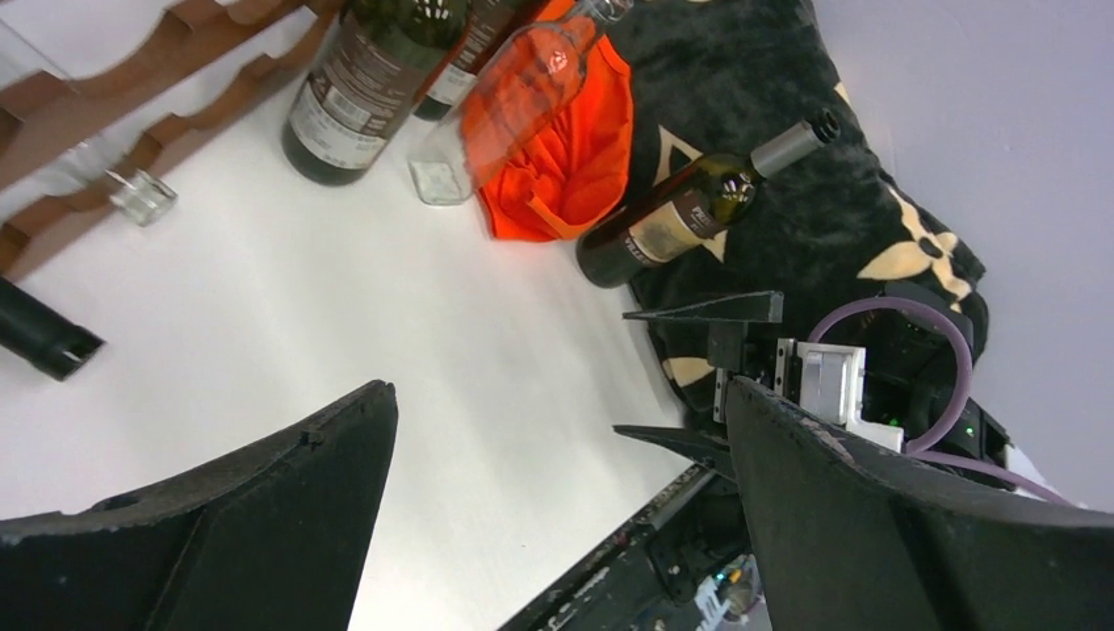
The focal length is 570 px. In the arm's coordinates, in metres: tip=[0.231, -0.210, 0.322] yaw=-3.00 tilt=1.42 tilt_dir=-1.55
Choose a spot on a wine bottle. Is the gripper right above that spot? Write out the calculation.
Wine bottle: pixel (698, 203)
Going straight down, the gripper lands at: (262, 525)
Error right in the picture ≈ 0.275 m
Error up in the picture ≈ 0.291 m
Picture right, in the arm's axes = (cos(yaw), sin(yaw)) = (cos(-3.00), sin(-3.00)) = (-0.990, -0.141)
Picture up, in the arm's axes = (-sin(yaw), cos(yaw)) = (0.141, -0.990)
Move = error right × picture right + error up × picture up = 0.275 × (-0.990, -0.141) + 0.291 × (0.141, -0.990) = (-0.231, -0.327) m
Goal = tip + move = (0.231, -0.210) + (-0.231, -0.327) = (0.000, -0.537) m
Length of the move = √((-0.231)² + (-0.327)²) = 0.400 m
Lined up (within 0.02 m)? 0.400 ≥ 0.02, so no
